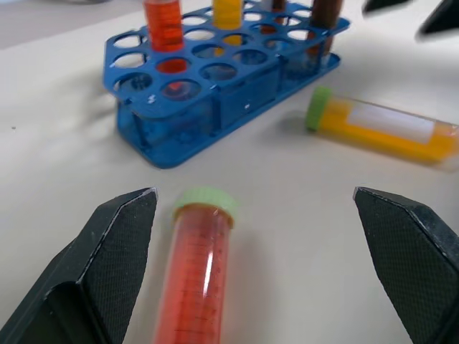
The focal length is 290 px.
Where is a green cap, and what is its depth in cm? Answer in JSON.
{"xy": [320, 96], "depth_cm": 21.9}
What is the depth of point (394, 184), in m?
0.192
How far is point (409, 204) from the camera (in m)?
0.076
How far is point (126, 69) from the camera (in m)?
0.214
